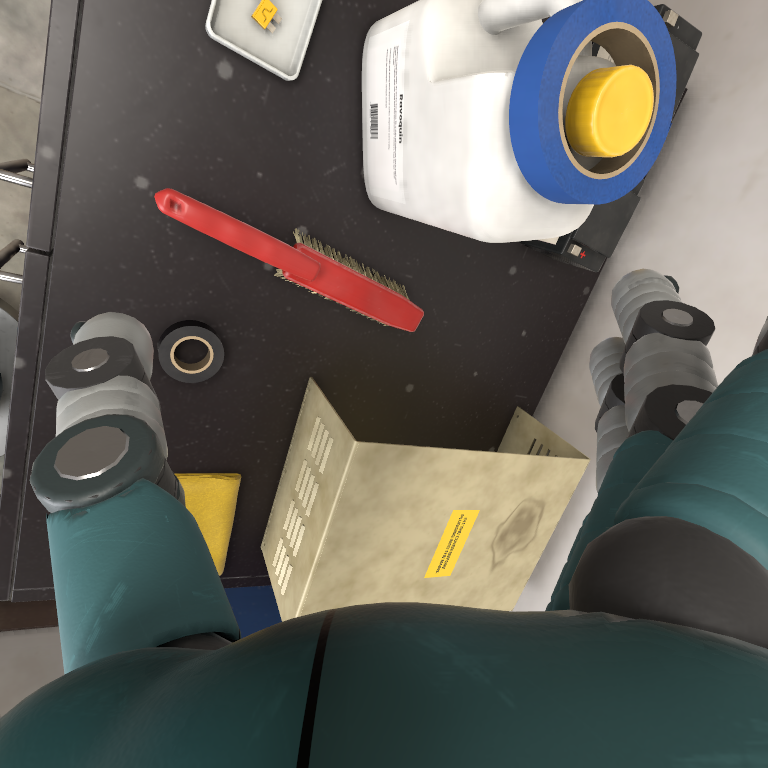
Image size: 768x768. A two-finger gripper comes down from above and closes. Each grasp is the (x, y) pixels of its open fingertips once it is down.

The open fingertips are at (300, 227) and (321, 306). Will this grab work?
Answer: Yes

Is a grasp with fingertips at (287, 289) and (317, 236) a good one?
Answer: Yes

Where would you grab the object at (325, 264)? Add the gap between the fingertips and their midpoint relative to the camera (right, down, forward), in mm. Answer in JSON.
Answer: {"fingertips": [[291, 290], [316, 237]], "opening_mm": 58, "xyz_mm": [-79, -118, 477]}

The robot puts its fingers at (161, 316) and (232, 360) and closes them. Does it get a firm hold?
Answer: Yes

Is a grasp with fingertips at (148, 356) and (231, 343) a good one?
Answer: Yes

